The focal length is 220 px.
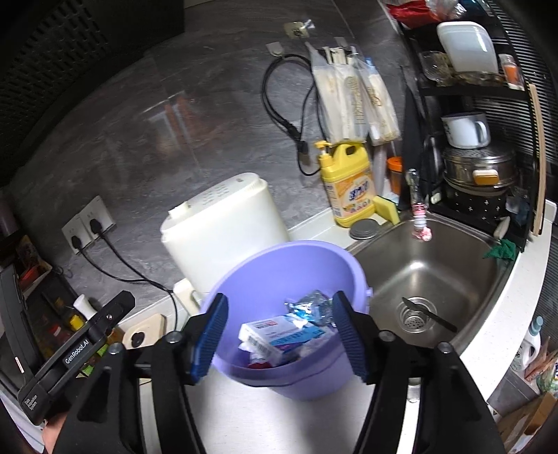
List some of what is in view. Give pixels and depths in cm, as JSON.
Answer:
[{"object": "yellow detergent bottle", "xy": [349, 185], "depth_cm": 52.1}, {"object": "steel sink", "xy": [429, 276], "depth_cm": 49.9}, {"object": "yellow sponge", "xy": [387, 210], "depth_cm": 50.7}, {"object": "knife", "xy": [431, 316], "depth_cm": 41.0}]

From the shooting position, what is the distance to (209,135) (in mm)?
444

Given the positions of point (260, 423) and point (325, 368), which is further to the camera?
point (260, 423)

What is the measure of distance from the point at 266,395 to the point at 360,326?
0.948 feet

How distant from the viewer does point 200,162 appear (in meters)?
0.461

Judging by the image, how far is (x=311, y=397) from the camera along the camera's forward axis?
23.1 cm

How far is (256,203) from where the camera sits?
310mm

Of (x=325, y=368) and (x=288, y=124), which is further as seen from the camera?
(x=288, y=124)

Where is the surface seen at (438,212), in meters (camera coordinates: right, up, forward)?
(0.425, 0.073, 0.454)

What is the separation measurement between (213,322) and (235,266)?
8.62 inches

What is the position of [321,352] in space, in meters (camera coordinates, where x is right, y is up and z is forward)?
(0.033, -0.089, 0.150)

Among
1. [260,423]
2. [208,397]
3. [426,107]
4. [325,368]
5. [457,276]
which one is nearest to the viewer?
[325,368]

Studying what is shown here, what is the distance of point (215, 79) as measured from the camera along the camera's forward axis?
39.2cm

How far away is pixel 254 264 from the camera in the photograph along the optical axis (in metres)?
0.309

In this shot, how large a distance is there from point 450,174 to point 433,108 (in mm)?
187

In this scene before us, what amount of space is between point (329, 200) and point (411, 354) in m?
0.539

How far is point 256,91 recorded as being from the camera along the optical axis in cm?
43.7

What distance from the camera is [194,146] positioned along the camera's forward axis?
443mm
